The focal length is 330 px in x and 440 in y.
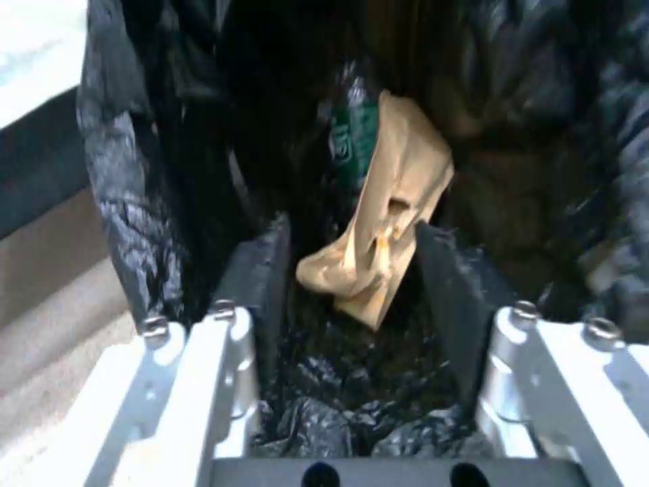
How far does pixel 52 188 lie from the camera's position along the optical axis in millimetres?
483

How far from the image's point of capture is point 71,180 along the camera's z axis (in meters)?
0.493

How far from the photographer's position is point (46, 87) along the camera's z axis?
392 millimetres

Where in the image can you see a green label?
(351, 136)

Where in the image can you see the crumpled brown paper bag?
[386,209]

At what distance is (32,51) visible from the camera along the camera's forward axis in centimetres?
36.6

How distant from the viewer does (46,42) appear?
368 mm

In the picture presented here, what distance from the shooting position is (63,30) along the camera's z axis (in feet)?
1.213

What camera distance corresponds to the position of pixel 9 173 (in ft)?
1.462

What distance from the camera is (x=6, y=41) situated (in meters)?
0.348
